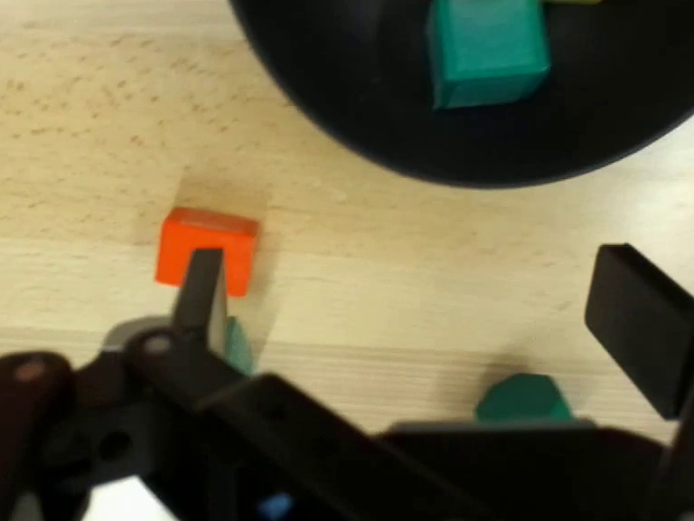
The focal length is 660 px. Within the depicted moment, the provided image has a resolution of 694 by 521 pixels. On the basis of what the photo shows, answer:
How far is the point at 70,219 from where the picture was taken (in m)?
0.27

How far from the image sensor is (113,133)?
10.26 inches

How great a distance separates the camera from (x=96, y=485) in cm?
11.2

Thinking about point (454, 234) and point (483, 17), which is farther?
point (454, 234)

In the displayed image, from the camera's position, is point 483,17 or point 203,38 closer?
point 483,17

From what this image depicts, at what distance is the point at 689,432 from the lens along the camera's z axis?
0.09 metres

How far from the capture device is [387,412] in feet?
1.04

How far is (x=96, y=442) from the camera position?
0.11 meters

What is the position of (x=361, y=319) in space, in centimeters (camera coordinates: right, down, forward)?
(0.6, 2.6, 29.8)

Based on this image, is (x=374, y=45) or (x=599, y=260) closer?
(x=599, y=260)

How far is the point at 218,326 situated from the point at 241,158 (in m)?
0.15

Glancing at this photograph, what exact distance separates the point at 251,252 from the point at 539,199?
0.12 meters

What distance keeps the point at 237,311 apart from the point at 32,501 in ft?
0.70

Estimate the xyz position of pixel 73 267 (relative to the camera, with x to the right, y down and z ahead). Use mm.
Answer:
(-118, 3, 281)

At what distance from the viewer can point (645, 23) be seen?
0.774ft

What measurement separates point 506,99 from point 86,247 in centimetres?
18.1

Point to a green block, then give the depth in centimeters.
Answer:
(490, 45), 22.3 centimeters

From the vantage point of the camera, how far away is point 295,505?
0.269 ft
